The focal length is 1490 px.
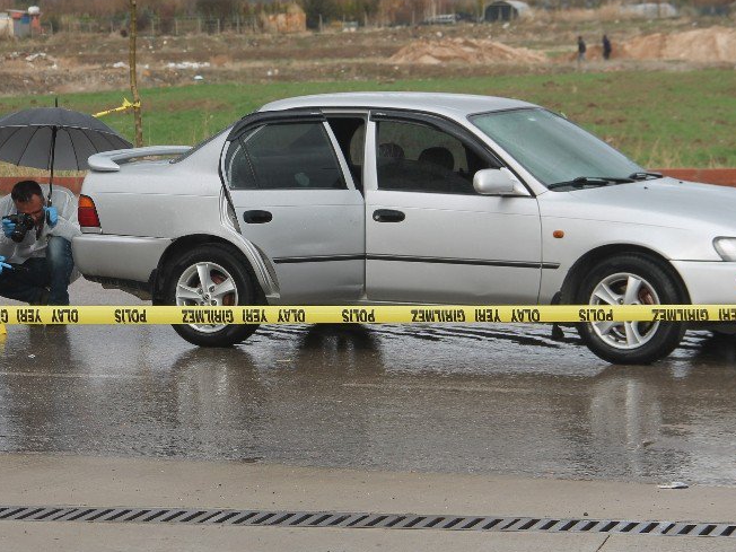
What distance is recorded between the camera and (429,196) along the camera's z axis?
29.6 ft

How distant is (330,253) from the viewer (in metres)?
9.22

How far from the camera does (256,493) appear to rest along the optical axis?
20.2ft

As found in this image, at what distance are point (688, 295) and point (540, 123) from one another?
6.09 ft

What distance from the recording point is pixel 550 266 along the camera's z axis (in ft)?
28.6

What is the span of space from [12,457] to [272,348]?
301cm

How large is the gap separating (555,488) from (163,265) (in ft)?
13.7

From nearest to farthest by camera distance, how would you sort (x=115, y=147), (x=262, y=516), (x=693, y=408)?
(x=262, y=516) < (x=693, y=408) < (x=115, y=147)

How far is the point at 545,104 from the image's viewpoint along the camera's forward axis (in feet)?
125

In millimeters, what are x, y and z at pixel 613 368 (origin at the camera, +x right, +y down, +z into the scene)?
(1431, 539, 8728)

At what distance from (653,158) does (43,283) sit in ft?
42.7

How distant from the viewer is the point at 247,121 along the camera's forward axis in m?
9.66

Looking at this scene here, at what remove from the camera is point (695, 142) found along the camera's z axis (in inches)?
1146

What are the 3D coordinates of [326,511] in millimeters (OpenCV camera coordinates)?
(-161, 923, 5843)

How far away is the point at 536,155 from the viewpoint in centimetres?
917

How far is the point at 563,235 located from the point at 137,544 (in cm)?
400

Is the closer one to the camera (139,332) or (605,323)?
(605,323)

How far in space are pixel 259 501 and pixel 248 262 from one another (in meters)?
3.53

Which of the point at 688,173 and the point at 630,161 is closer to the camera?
the point at 630,161

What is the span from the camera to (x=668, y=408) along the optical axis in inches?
304

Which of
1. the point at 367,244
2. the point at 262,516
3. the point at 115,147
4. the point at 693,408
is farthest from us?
the point at 115,147

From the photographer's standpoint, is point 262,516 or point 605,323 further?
point 605,323

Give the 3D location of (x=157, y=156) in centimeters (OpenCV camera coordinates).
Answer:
(-156, -89, 1101)
